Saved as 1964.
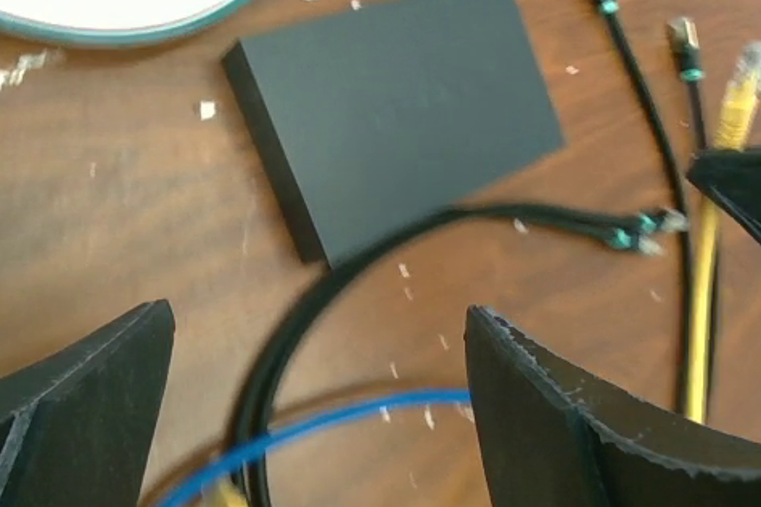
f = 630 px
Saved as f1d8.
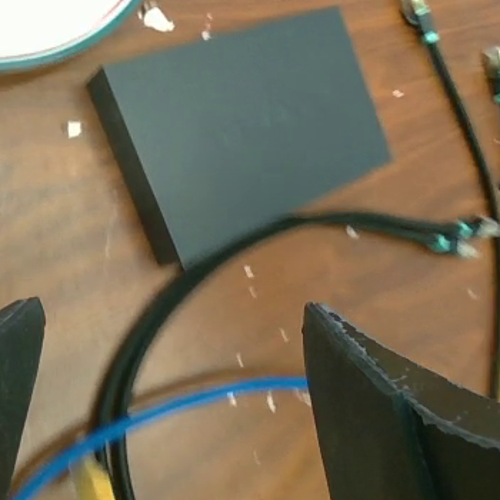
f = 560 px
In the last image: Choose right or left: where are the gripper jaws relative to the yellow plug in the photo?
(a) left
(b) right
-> b
